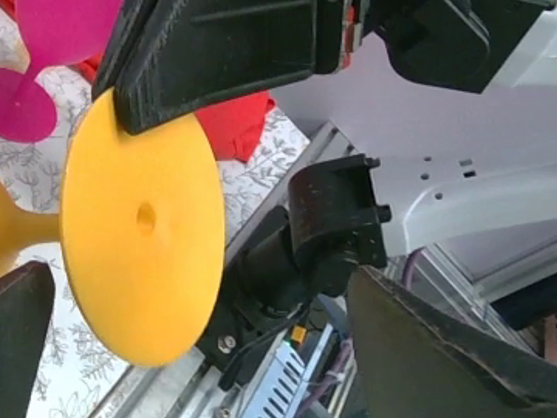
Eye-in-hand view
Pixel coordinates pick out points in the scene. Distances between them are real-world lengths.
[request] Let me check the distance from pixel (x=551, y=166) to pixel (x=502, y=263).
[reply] Approximately 16.1 inches.
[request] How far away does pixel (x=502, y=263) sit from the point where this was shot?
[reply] Approximately 31.7 inches.
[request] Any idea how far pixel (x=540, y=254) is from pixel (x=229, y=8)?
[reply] Approximately 27.2 inches.
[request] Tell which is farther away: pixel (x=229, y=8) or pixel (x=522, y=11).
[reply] Pixel (x=522, y=11).
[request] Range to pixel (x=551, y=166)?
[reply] Approximately 16.6 inches.
